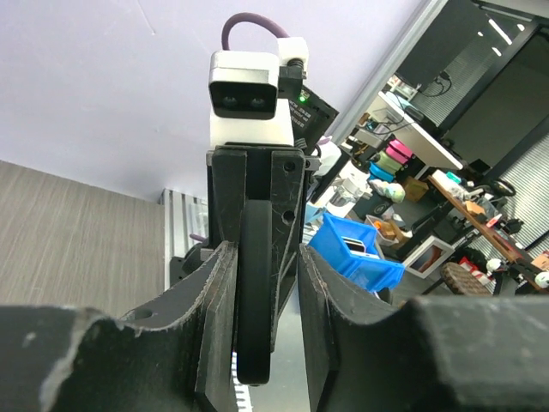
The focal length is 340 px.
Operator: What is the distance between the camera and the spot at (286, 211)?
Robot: 21.6 cm.
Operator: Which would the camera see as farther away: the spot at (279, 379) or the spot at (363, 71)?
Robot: The spot at (363, 71).
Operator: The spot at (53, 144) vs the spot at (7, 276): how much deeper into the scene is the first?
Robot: 18.5 cm.
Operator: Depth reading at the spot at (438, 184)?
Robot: 292.0 cm.
